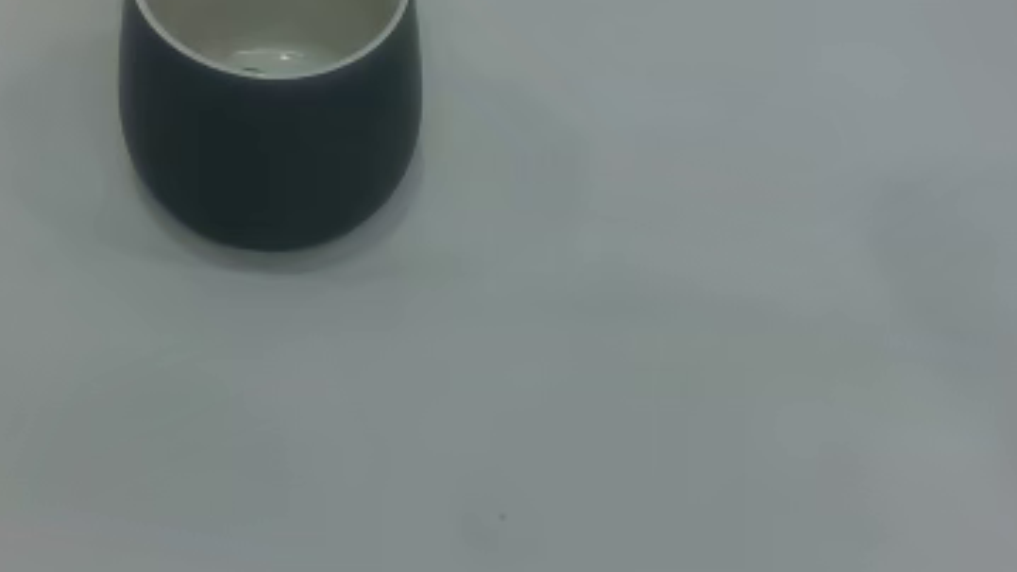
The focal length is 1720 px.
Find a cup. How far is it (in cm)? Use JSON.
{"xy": [267, 32], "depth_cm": 57.6}
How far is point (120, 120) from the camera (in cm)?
56.1
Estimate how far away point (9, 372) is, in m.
0.513
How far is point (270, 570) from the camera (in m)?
0.488
